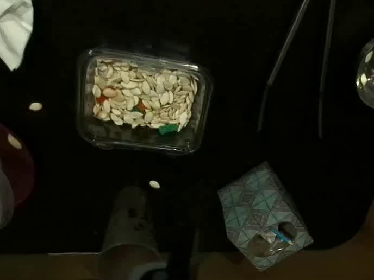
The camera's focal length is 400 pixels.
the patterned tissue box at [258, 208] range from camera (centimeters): 66.6
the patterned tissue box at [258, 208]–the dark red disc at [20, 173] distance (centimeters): 39.8
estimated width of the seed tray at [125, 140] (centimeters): 18.7
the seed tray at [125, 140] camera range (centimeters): 61.5
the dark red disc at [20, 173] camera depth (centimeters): 65.9
